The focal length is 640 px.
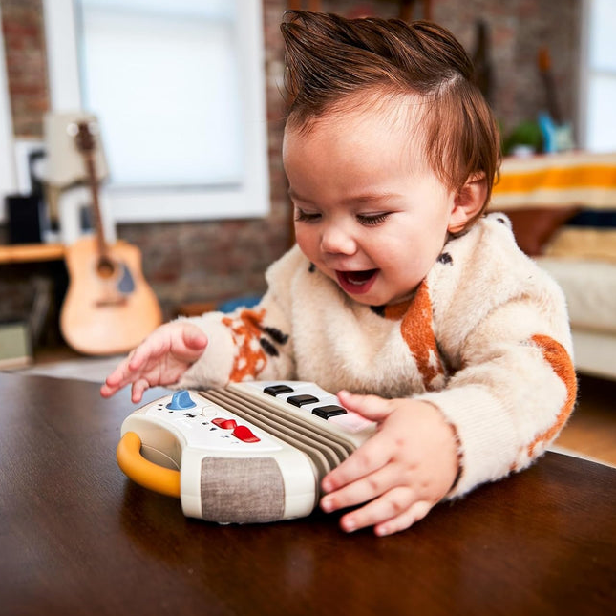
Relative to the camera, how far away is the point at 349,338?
76 cm

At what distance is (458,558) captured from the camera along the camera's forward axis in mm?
378

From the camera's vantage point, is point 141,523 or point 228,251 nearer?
point 141,523

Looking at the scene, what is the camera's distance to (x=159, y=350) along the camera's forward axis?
2.33ft

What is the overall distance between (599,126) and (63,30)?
3805mm

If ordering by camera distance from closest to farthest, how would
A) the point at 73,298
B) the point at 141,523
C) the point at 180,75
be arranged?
the point at 141,523 < the point at 73,298 < the point at 180,75

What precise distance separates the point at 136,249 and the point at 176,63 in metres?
1.04

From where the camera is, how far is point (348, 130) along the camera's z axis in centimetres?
60

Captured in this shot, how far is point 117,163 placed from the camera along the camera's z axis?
3.14 m

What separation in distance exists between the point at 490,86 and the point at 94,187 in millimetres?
2765

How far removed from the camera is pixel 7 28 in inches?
108

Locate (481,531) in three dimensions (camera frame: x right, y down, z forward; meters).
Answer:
(0.11, 0.14, 0.41)

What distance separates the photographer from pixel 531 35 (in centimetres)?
453

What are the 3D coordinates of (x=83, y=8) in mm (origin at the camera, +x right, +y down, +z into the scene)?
(-1019, -1362, 2924)

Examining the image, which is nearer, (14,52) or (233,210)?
(14,52)

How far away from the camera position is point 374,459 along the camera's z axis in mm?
434

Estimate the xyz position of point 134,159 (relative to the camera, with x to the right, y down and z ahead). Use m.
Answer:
(-0.86, -0.73, 3.17)

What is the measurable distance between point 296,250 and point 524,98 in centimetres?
424

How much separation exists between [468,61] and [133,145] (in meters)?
2.72

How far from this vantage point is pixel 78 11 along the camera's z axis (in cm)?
291

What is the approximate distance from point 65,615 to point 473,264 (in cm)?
51

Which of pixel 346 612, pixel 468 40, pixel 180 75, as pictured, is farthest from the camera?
pixel 468 40

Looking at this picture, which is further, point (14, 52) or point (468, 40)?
point (468, 40)
